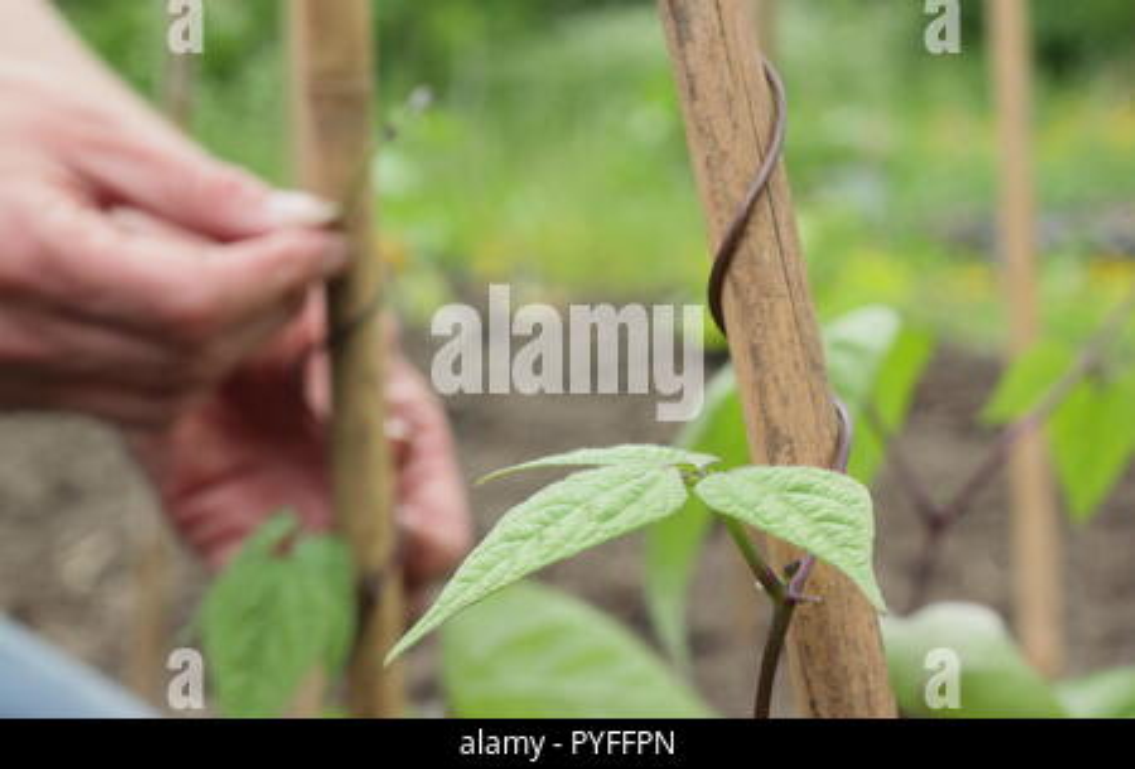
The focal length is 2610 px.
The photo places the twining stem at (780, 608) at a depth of 59.9 cm.
